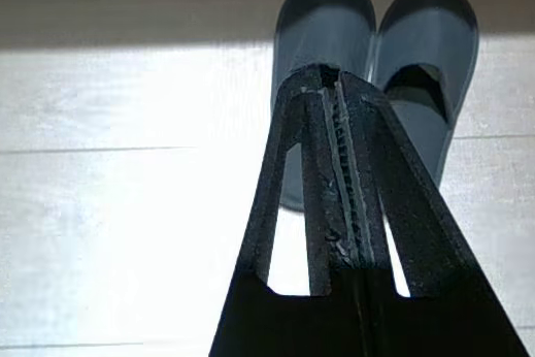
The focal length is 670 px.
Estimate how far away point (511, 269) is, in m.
0.664
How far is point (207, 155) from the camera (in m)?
0.706
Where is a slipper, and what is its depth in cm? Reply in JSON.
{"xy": [428, 38], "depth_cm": 68.7}
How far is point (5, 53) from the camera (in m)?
0.748
